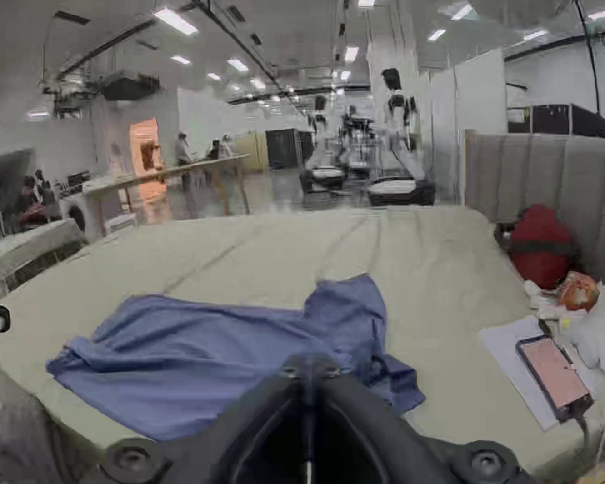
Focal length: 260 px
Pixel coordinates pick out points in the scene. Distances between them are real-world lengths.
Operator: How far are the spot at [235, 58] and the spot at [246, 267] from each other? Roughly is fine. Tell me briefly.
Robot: 810 cm or so.
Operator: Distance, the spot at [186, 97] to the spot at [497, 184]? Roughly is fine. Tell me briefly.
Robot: Best guess: 791 cm.
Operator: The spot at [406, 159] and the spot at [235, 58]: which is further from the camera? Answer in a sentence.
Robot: The spot at [235, 58], it's more distant.
